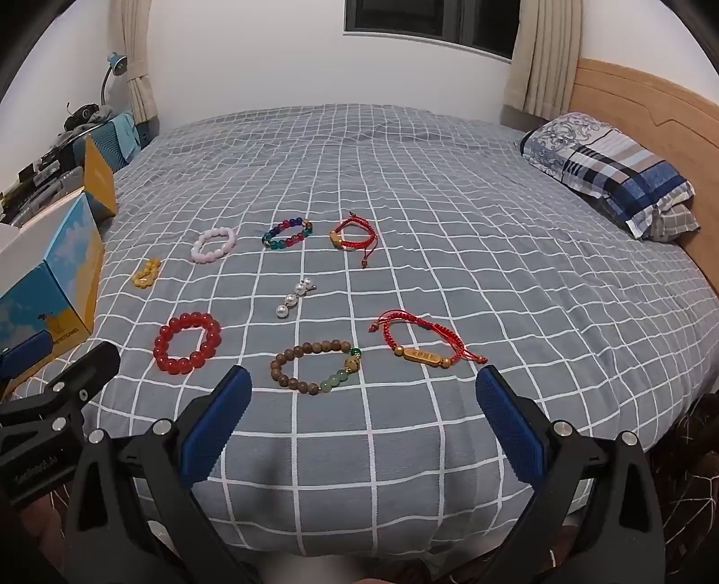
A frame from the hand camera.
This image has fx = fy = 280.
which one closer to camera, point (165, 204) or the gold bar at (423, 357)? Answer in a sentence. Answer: That would be the gold bar at (423, 357).
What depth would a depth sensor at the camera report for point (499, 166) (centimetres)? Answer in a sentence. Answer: Point (499, 166) sits about 72.7 cm away.
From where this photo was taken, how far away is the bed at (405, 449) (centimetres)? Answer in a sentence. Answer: The depth is 16.0 cm.
